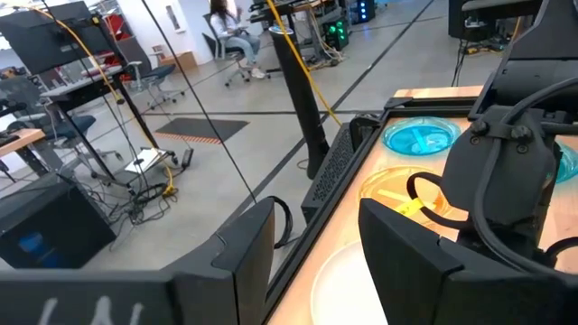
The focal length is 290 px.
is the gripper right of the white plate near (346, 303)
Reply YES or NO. NO
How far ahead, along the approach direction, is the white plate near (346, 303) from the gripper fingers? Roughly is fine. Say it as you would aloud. eight inches
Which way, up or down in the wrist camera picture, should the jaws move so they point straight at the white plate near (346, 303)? down
